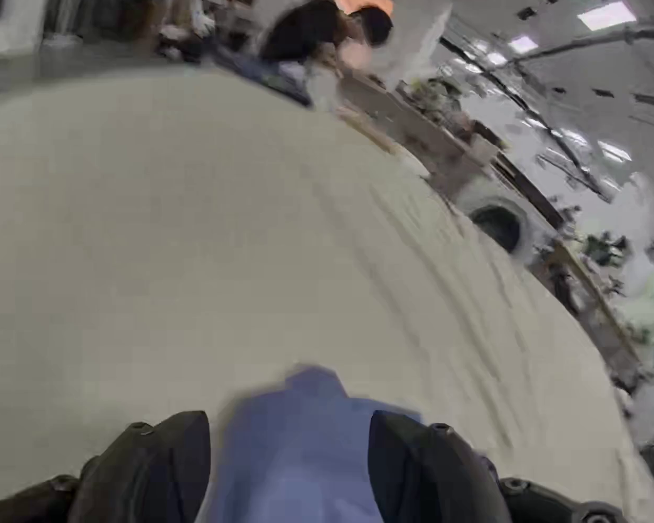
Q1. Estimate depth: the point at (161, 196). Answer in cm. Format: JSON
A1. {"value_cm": 28.6}

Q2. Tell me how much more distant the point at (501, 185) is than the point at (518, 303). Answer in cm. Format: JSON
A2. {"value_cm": 72.1}

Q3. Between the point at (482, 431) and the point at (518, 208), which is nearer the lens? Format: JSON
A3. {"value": "point at (482, 431)"}

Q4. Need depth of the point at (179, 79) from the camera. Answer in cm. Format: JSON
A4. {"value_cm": 53.9}

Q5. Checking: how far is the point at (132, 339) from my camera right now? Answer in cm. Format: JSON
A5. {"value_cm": 18.2}

